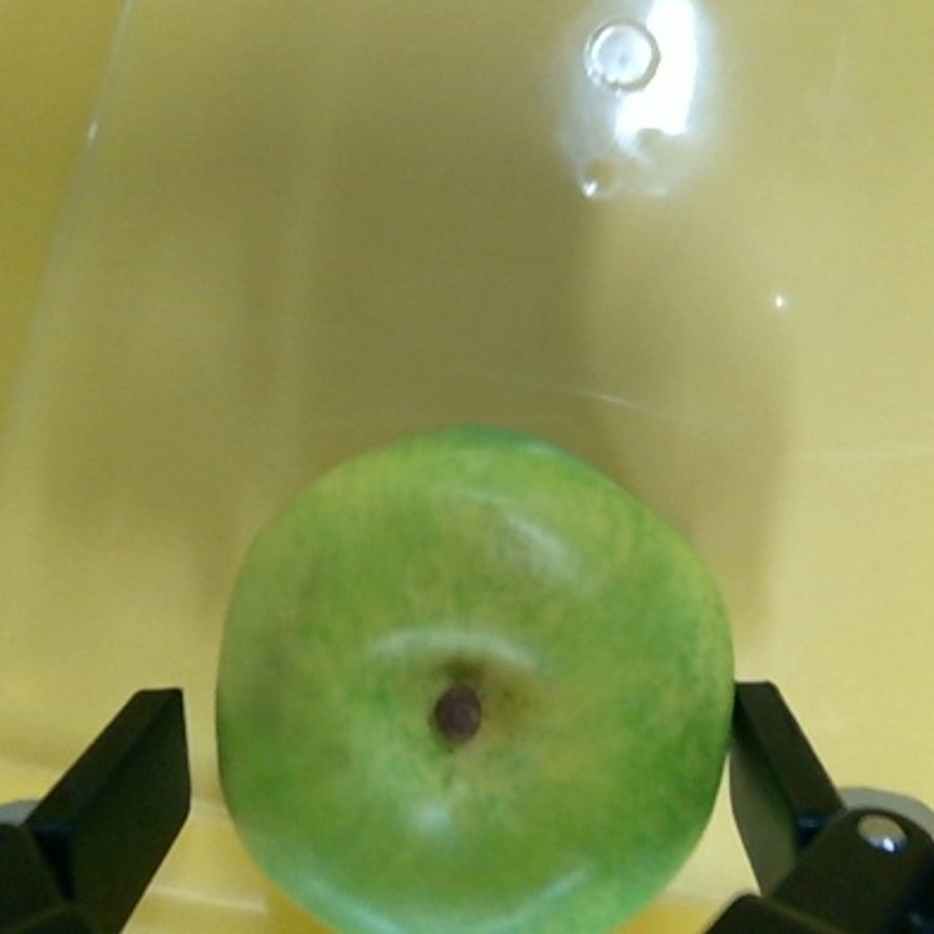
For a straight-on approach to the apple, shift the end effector 1 centimeter right and 3 centimeters up.
